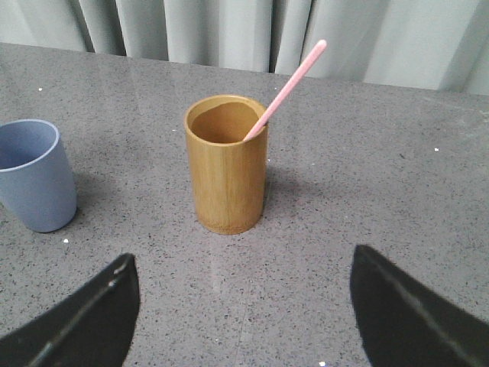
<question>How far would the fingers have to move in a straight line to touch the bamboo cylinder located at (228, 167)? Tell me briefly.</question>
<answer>roughly 22.6 cm</answer>
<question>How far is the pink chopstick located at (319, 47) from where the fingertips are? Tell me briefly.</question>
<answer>roughly 21.4 cm</answer>
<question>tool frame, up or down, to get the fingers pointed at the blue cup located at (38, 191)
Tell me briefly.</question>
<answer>Move the gripper down.</answer>
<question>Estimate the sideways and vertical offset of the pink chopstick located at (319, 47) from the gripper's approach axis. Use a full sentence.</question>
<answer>It's 5.3 cm right and 6.1 cm up in the gripper's frame.</answer>
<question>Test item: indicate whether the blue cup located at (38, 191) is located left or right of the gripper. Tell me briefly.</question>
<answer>Looks like left.</answer>
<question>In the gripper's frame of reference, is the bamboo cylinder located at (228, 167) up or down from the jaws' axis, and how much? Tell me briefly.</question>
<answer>Go 4.2 cm down.</answer>
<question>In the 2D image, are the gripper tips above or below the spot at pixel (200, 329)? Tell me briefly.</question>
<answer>The gripper tips appear above the spot at pixel (200, 329) in the 2D image.</answer>
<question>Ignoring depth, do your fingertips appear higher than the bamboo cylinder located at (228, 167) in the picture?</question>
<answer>No.</answer>
